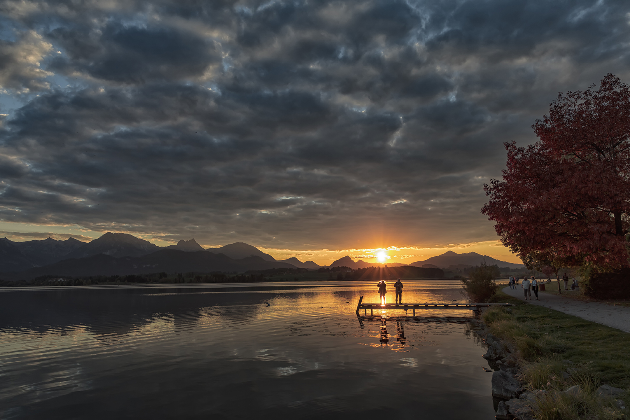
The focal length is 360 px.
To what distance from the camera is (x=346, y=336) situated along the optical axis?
29625 mm

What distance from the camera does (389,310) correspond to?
2005 inches

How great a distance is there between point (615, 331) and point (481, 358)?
6815 millimetres

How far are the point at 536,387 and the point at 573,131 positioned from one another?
2284 centimetres

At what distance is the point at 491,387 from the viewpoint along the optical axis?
15359mm

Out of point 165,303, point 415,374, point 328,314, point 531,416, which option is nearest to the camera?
point 531,416

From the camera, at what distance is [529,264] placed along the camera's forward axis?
62938mm

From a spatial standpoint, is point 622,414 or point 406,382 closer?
point 622,414

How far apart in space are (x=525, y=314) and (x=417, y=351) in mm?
12059

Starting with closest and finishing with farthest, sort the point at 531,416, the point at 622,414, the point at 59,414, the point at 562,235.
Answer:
the point at 622,414 → the point at 531,416 → the point at 59,414 → the point at 562,235

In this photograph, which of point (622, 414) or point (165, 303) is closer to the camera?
point (622, 414)

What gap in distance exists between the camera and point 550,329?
21.1 meters

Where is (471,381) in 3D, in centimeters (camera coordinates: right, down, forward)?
(737, 806, 1677)

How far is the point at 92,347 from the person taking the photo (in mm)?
27031

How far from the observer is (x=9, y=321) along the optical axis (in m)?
44.4

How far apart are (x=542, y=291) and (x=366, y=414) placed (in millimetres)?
57743

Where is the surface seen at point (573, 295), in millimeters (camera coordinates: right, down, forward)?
(31320, 10409, 43250)

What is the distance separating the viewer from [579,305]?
3212 centimetres

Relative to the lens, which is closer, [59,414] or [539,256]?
[59,414]

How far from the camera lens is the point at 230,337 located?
98.1 ft

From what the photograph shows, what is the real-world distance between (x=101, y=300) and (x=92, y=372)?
70520 mm

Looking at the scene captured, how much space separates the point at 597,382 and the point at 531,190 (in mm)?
19359

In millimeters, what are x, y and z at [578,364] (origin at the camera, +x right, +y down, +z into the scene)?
(10234, 5981, 13820)
